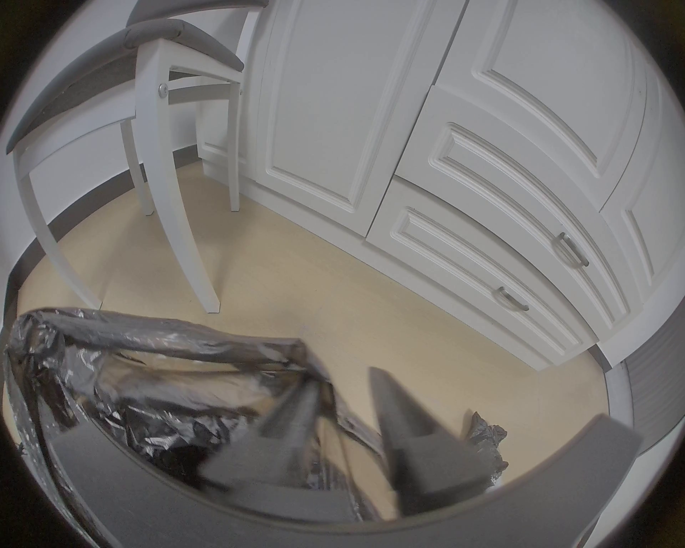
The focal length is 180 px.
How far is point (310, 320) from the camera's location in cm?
38.3

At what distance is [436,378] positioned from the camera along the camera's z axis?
0.36 metres

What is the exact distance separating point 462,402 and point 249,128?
0.90 metres

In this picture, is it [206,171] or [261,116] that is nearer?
[261,116]

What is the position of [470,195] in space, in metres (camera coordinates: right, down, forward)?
(0.238, -0.147, 0.285)

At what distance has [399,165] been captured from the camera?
0.32 meters

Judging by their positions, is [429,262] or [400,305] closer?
[429,262]

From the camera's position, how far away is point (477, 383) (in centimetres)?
36.8

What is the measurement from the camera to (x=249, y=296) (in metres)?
0.38

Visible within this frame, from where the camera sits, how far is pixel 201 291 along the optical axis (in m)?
0.27

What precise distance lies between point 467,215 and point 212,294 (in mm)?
509

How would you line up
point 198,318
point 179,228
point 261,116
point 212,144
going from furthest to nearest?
point 212,144, point 261,116, point 198,318, point 179,228

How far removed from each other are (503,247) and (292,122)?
54.9cm

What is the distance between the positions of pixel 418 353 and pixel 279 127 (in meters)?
0.65

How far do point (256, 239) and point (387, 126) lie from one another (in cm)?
42.5

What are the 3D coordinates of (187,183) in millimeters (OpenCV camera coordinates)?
(-651, -383, 587)

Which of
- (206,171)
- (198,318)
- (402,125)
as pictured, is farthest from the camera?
(206,171)

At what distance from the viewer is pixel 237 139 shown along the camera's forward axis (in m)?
0.38

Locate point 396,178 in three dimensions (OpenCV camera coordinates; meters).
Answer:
(0.110, -0.194, 0.342)

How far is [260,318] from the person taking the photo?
0.35 metres

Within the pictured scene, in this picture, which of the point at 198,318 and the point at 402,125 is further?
the point at 198,318

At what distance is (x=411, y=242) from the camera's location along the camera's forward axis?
0.41m

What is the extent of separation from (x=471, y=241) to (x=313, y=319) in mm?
377
